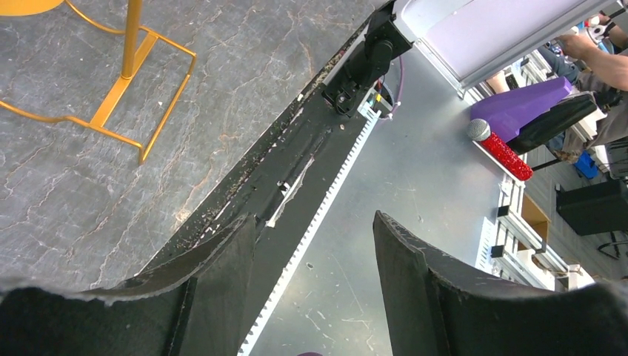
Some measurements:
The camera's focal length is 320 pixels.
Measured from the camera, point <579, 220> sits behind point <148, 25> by 228 cm.
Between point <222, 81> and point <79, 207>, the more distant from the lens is point <222, 81>.
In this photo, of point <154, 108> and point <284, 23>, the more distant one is point <284, 23>.
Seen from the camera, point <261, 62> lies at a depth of 52 cm.
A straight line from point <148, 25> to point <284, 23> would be 23 cm long.
